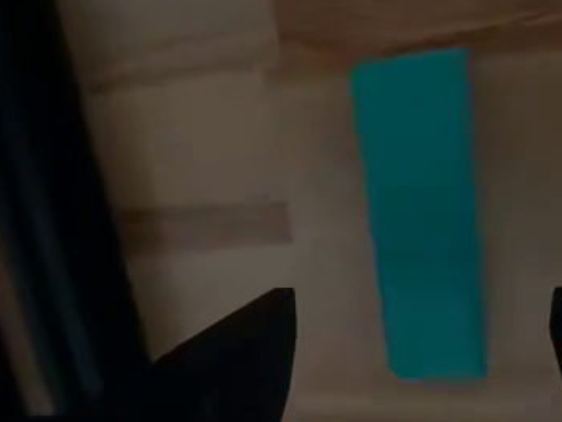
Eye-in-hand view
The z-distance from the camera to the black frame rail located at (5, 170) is 0.160 meters.
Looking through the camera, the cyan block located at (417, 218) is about 0.123 meters away.
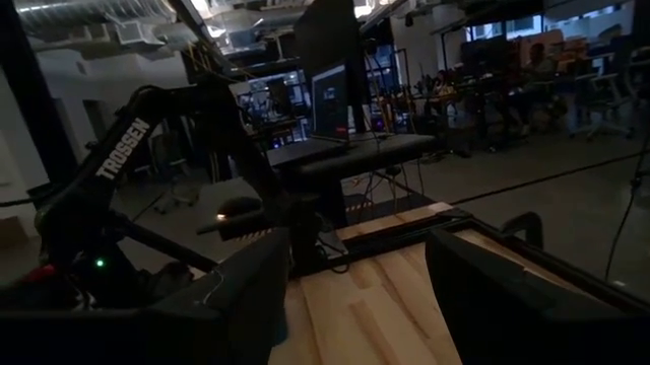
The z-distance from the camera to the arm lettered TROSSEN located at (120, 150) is 0.415 meters.
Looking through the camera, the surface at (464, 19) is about 4.759 meters away.
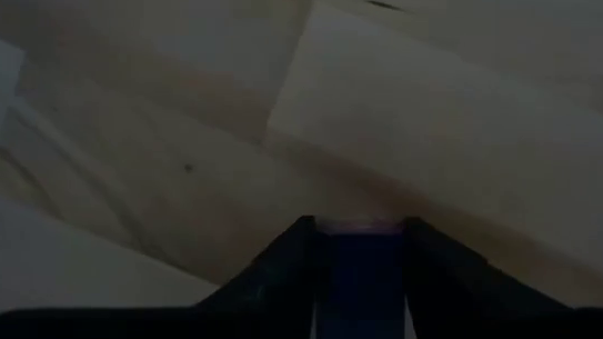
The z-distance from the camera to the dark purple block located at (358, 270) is 0.096 meters.
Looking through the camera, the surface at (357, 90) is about 0.100 meters away.
